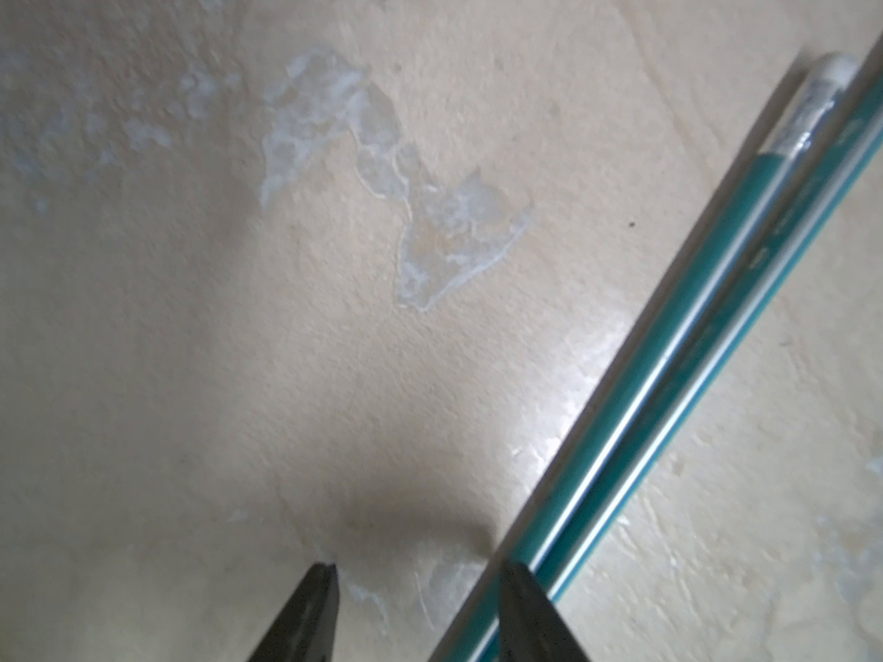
pre-approach fingertip alignment for the teal pencil @ column 769, row 170	right 7 cm, up 8 cm
the teal pencil @ column 769, row 170 z-depth	8 cm
